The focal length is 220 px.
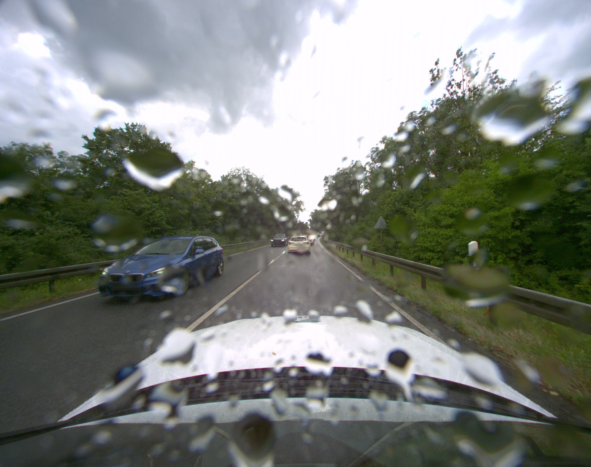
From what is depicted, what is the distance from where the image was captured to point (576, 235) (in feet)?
16.3

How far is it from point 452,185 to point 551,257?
346cm

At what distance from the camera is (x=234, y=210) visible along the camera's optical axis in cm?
3342

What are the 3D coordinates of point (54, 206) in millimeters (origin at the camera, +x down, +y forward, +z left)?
(-1113, 9771, 10839)

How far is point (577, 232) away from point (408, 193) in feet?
27.1

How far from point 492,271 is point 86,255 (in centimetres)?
1328

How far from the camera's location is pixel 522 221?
6.81 meters

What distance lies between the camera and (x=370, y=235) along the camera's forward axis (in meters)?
17.1

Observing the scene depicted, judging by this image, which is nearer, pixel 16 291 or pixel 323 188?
pixel 16 291

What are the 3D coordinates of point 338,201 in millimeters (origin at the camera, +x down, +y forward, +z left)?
(-4167, 30736, -5412)

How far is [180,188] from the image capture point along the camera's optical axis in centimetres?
1739

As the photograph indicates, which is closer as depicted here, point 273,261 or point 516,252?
point 516,252

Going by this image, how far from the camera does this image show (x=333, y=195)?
35.6 m

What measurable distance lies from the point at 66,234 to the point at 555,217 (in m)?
14.2

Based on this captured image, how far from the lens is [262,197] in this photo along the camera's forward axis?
4361cm

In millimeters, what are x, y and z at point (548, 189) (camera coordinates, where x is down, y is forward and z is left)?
(-991, 5237, -5892)

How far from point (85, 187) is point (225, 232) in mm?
15128

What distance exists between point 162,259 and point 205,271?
54.1 inches

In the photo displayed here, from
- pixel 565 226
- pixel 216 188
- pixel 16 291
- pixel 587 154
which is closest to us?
pixel 587 154

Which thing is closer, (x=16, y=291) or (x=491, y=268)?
(x=491, y=268)

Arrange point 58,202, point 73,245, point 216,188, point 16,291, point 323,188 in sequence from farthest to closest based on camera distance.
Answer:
point 323,188, point 216,188, point 58,202, point 73,245, point 16,291

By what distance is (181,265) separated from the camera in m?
6.16

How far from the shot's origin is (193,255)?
6603 mm
